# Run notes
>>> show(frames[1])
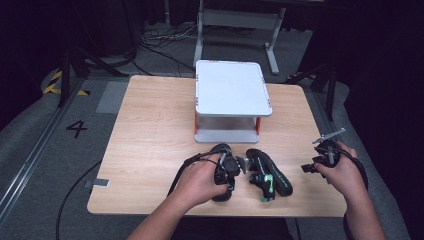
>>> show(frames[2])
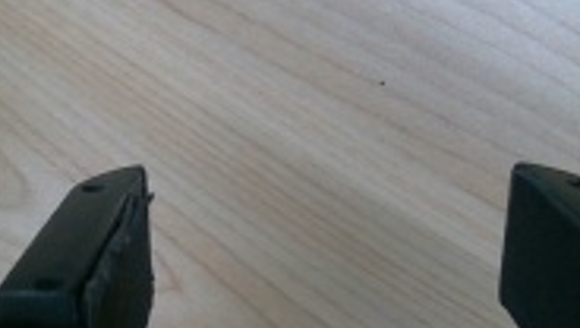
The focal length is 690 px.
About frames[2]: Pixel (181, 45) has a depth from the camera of one hundred fifty-nine millimetres.
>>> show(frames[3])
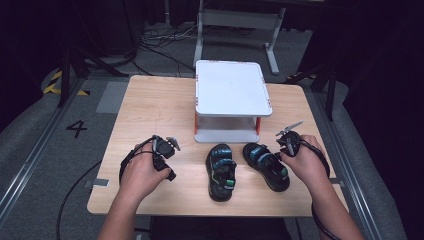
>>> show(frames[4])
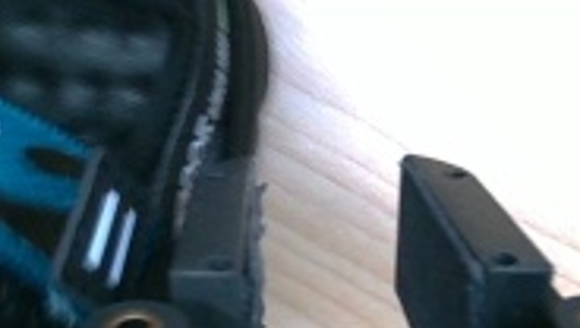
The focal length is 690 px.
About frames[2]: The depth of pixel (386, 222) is one hundred fifty-eight millimetres.
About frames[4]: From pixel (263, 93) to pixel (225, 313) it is ninety millimetres.
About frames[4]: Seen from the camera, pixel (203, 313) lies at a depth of seventy-two millimetres.
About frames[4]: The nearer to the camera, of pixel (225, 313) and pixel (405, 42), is pixel (225, 313).
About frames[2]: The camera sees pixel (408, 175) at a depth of one hundred fifty-nine millimetres.
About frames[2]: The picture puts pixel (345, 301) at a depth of one hundred fifty-seven millimetres.
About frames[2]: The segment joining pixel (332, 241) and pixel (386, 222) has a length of thirteen millimetres.
